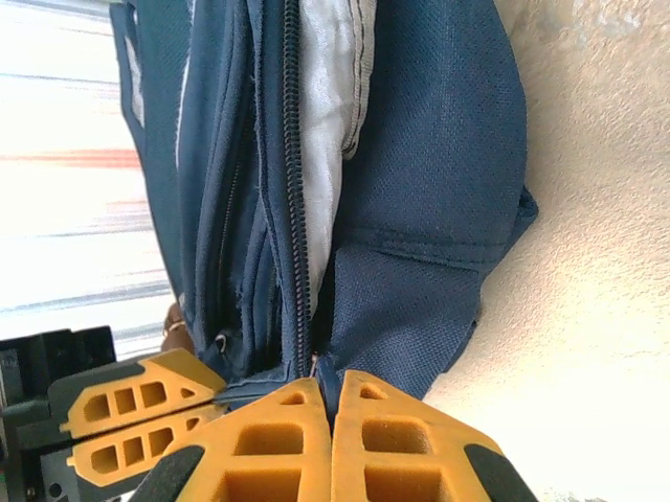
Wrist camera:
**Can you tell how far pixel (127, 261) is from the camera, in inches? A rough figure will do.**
27 inches.

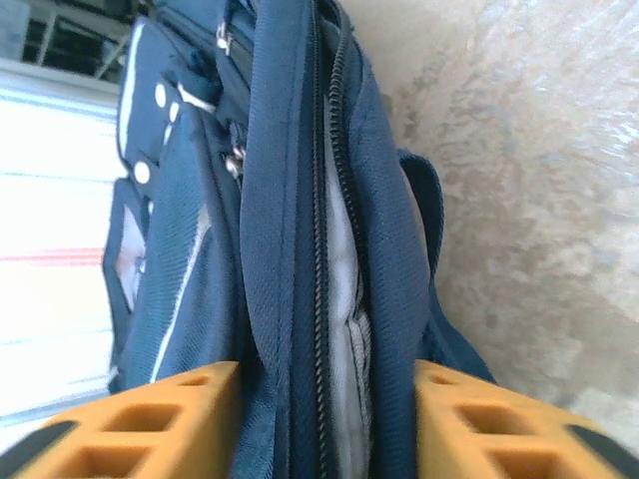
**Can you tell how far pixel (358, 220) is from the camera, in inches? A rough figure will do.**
4 inches.

